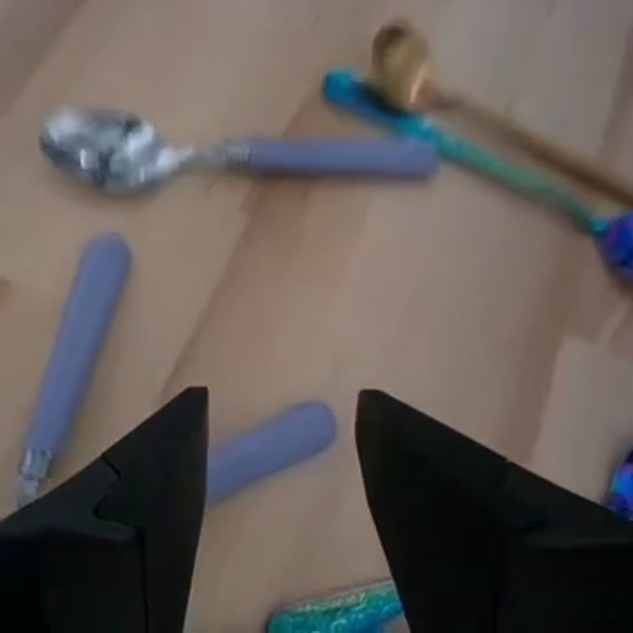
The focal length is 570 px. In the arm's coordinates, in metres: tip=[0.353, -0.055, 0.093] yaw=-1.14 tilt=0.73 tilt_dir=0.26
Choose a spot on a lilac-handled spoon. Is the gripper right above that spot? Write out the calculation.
Lilac-handled spoon: pixel (271, 445)
Going straight down, the gripper lands at: (229, 475)
Error right in the image ≈ 0.016 m
Error up in the image ≈ 0.010 m
Image right, in the arm's axes = (cos(yaw), sin(yaw)) = (cos(-1.14), sin(-1.14)) = (0.418, -0.909)
Image up, in the arm's axes = (-sin(yaw), cos(yaw)) = (0.909, 0.418)
Move = error right × image right + error up × image up = 0.016 × (0.418, -0.909) + 0.010 × (0.909, 0.418) = (0.016, -0.010) m
Goal = tip + move = (0.353, -0.055) + (0.016, -0.010) = (0.369, -0.065) m
Length of the move = √(0.016² + (-0.010)²) = 0.019 m
Lined up (within 0.02 m)? 0.019 < 0.02, so yes
